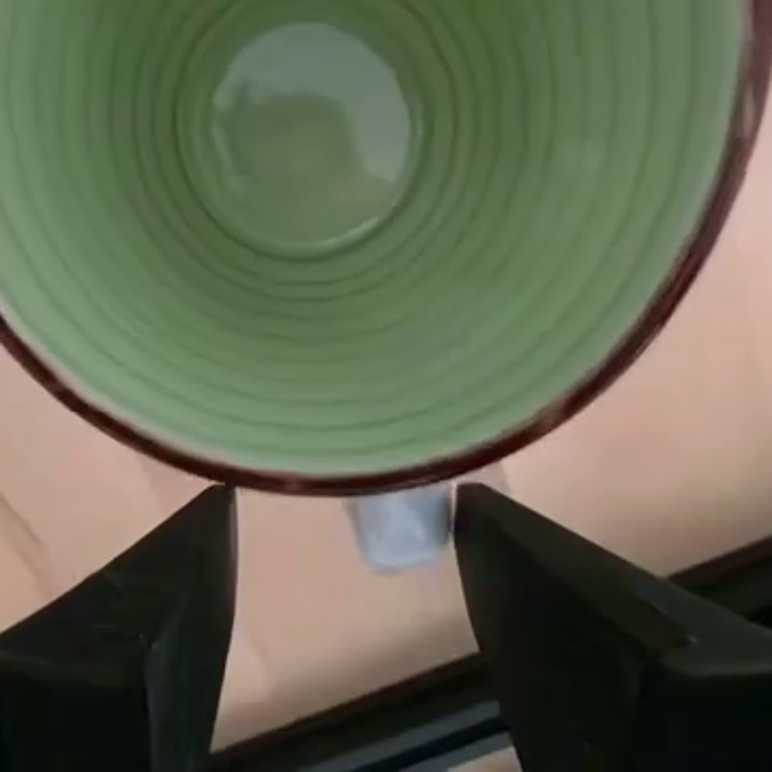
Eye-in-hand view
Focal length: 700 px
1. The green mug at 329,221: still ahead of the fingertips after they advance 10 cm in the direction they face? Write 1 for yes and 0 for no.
0
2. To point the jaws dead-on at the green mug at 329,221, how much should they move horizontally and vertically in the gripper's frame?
left 0.2 cm; up 3.6 cm
